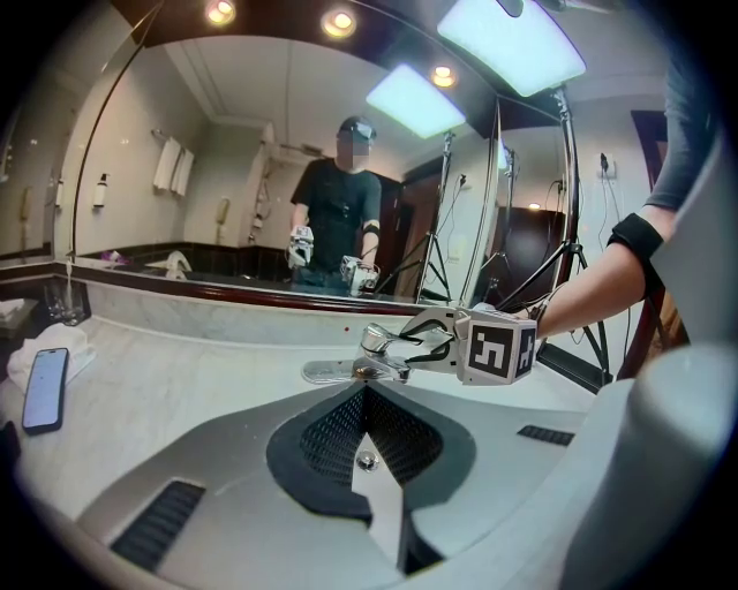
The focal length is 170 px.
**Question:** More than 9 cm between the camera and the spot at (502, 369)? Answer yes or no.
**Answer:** yes

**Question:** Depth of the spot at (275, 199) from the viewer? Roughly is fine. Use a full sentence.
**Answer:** The estimated depth of the spot at (275, 199) from the camera is 181 cm.

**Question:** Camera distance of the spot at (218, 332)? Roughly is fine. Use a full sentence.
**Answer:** Seen from the camera, the spot at (218, 332) lies at a depth of 31 cm.

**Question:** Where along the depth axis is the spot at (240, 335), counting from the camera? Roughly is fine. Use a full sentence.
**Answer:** Along the camera's viewing axis, the spot at (240, 335) is 33 cm out.

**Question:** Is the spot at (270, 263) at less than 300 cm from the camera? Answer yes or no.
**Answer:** yes

